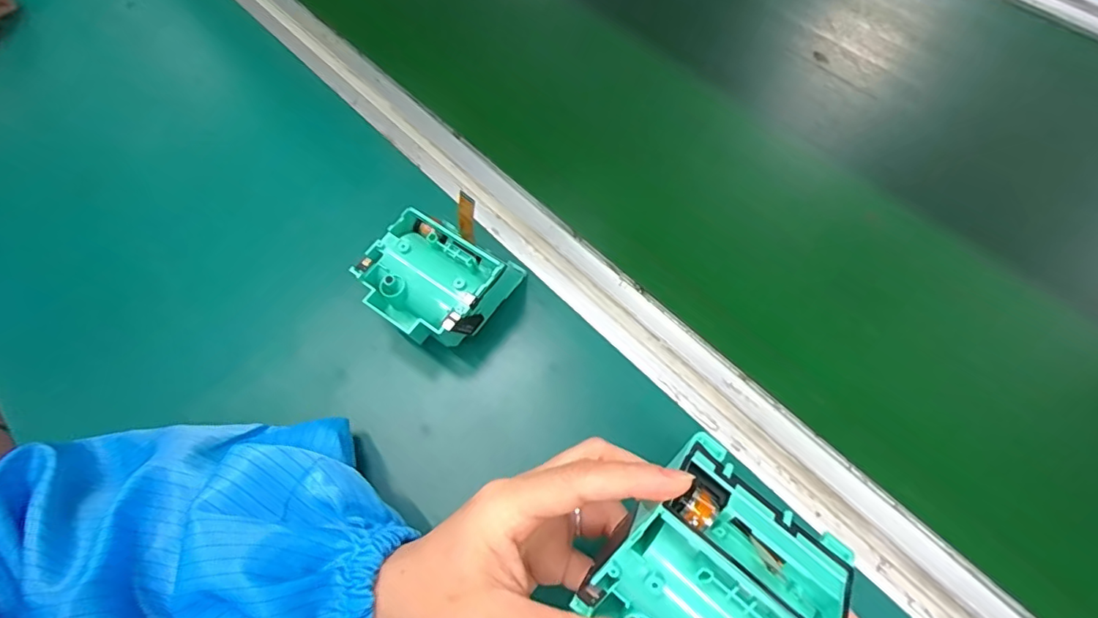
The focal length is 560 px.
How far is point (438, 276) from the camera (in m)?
0.32
